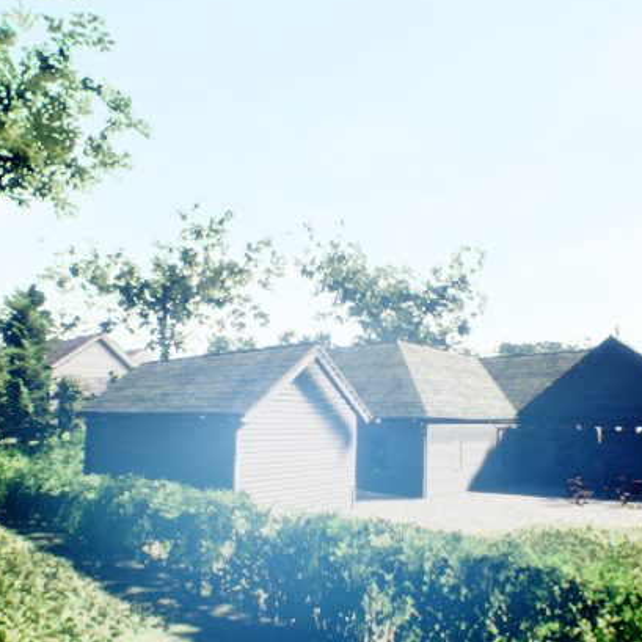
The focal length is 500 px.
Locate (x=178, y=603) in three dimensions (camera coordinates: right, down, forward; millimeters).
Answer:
(-2495, 4969, 8307)

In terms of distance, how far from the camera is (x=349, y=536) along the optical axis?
23.3ft

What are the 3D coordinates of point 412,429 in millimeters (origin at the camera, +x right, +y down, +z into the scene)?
(4003, 4862, 21496)

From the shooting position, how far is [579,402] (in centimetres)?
2615

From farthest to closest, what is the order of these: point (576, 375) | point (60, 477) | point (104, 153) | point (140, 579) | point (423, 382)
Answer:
point (104, 153)
point (576, 375)
point (423, 382)
point (60, 477)
point (140, 579)

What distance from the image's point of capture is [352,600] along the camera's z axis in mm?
6374

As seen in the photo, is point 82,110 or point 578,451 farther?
point 82,110

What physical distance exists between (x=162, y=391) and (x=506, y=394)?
21.3 m

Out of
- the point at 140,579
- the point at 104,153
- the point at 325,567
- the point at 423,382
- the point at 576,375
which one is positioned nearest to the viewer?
the point at 325,567

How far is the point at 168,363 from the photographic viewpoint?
21.6 metres

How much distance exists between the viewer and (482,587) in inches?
208

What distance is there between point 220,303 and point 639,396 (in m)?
25.8

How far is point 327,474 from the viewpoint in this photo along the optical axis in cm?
1630

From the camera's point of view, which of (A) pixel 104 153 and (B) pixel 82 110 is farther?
(A) pixel 104 153

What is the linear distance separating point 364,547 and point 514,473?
23.5 m

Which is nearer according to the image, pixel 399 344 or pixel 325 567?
pixel 325 567

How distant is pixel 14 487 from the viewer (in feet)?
53.5

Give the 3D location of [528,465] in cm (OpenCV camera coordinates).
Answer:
(1174, 829, 2735)

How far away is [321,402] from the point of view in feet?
54.1

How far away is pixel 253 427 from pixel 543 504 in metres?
13.0

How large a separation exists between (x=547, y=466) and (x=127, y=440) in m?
21.6

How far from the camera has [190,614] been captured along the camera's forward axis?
7.82 m

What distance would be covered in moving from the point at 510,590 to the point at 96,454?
18.5 m
